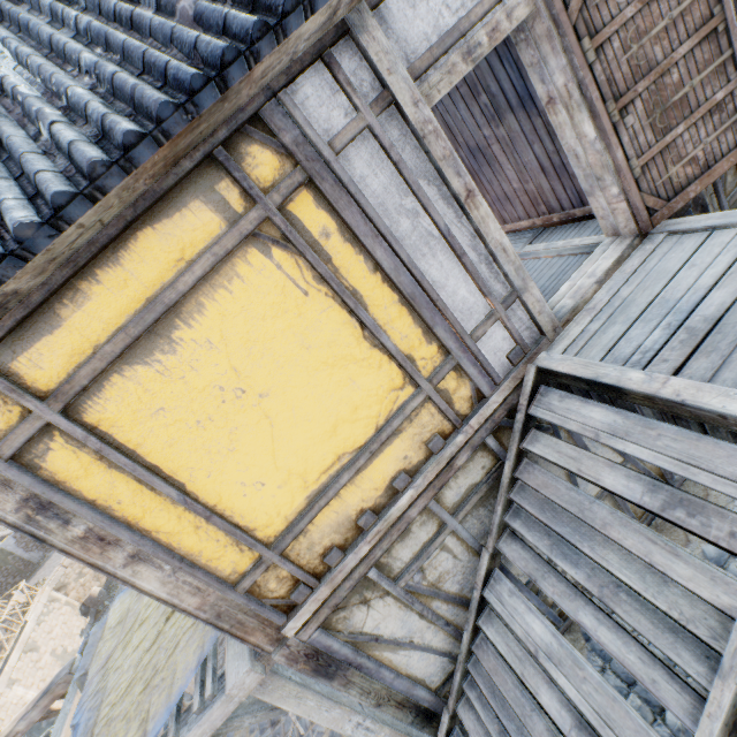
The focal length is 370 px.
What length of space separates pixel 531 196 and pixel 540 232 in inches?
19.7

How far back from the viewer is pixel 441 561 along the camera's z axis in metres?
3.46

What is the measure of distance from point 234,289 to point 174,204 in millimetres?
576

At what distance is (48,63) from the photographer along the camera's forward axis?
2.07 meters

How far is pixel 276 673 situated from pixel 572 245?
534 cm

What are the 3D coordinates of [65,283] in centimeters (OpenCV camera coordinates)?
(-169, -47, 205)

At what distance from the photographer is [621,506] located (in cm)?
423

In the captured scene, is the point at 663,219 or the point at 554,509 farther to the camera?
the point at 663,219

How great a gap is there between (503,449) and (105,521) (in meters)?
3.12

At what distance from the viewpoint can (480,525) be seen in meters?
3.54

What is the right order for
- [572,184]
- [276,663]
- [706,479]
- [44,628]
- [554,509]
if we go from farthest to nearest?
[44,628] > [572,184] > [276,663] > [554,509] > [706,479]

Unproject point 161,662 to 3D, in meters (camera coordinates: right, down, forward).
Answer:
(-2.07, 2.94, 3.68)

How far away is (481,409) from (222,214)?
249cm

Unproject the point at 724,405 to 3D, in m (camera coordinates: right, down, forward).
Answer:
(1.94, 0.20, 2.00)

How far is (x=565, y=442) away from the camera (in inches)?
116

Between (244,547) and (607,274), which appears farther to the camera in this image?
(607,274)

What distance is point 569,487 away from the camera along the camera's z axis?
286 cm

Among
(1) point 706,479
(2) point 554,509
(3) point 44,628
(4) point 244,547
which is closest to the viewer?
(1) point 706,479

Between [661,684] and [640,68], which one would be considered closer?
[661,684]

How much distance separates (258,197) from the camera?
229 centimetres

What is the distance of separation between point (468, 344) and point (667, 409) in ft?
4.49

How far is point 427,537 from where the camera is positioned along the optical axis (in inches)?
131

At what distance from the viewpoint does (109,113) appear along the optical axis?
162cm
